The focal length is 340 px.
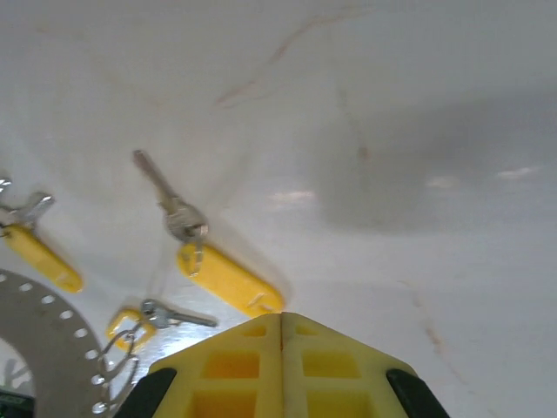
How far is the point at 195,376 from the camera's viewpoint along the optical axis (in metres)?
0.061

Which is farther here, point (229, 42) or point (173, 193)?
point (173, 193)

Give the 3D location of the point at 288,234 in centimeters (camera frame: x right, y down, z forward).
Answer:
(0.4, 0.9, 11.9)

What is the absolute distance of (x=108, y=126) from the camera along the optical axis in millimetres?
119

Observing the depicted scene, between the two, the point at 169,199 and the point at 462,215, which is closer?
the point at 462,215

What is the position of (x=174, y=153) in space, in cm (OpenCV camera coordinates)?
(-3.5, -1.9, 11.6)

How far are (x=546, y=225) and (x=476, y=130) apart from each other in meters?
0.033

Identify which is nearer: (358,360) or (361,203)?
(358,360)

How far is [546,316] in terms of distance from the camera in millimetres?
103

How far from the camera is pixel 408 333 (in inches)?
4.92

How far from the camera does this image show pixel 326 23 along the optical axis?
80 millimetres

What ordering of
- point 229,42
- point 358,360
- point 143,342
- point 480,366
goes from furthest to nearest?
1. point 143,342
2. point 480,366
3. point 229,42
4. point 358,360

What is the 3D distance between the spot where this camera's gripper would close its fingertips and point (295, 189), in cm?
4.2

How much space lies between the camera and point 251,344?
0.239 feet

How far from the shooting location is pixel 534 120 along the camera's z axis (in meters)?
0.077

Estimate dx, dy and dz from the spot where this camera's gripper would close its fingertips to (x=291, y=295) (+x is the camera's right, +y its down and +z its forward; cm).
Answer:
(0.4, 0.0, 4.1)

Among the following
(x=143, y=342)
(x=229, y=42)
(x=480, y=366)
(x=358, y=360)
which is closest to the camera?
(x=358, y=360)

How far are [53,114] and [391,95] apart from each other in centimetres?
11.8

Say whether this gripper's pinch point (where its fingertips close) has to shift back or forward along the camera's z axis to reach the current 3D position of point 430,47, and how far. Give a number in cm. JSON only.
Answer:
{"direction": "back", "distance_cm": 1.8}

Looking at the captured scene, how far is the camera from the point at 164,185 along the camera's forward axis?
0.125 m

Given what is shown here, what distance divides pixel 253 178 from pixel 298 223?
0.069 ft

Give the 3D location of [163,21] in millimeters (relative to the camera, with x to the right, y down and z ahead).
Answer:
(-31, -51, 93)

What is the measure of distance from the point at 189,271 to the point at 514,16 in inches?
5.17

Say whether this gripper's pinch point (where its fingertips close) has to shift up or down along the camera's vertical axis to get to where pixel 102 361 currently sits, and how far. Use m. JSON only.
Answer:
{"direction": "down", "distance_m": 0.033}

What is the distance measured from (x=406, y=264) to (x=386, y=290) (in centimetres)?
1.4

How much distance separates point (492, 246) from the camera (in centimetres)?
9.6

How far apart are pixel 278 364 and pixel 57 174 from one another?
12.7 centimetres
